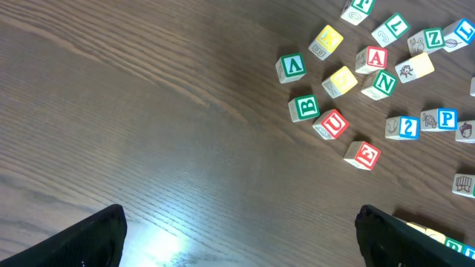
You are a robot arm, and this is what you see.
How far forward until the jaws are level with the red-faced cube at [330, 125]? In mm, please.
That'd be 225 mm.
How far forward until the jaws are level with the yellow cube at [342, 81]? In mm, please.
That'd be 257 mm.
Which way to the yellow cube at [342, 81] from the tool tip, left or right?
Going by the photo, right.
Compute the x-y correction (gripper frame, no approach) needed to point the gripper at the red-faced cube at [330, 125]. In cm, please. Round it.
Move 12 cm to the right and 6 cm down.
